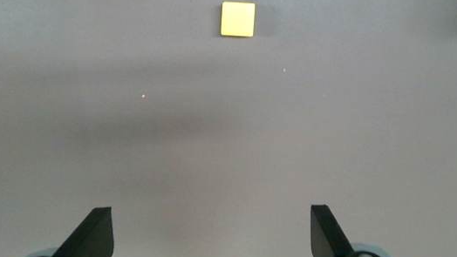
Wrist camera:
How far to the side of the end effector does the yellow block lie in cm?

right by 2.1 cm

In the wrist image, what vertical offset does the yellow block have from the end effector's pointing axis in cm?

up by 13.2 cm

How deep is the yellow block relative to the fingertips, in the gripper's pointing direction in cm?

36.6 cm

